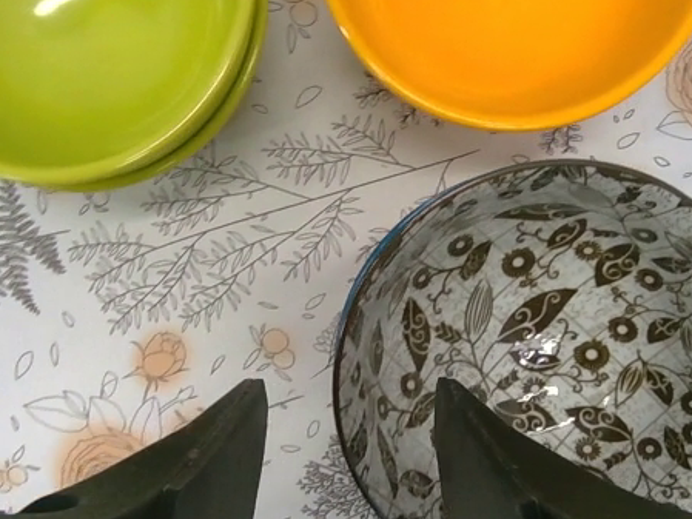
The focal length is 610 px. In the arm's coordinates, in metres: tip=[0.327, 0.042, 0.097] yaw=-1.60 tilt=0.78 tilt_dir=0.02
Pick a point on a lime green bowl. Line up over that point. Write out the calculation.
Lime green bowl: pixel (48, 62)
Where the gripper would land: (351, 384)
Offset right in the picture: about -0.098 m
Offset up in the picture: about 0.095 m
Picture right, in the arm's axes = (cos(yaw), sin(yaw)) = (cos(-1.60), sin(-1.60)) = (-0.029, -1.000)
Picture up, in the arm's axes = (-sin(yaw), cos(yaw)) = (1.000, -0.029)
Move = offset right * picture right + offset up * picture up = -0.098 * (-0.029, -1.000) + 0.095 * (1.000, -0.029) = (0.098, 0.095) m
Goal = tip + move = (0.327, 0.042) + (0.098, 0.095) = (0.425, 0.137) m
Distance to move = sqrt(0.098^2 + 0.095^2) = 0.136 m
Lined up already (within 0.02 m)? 0.136 >= 0.02, so no
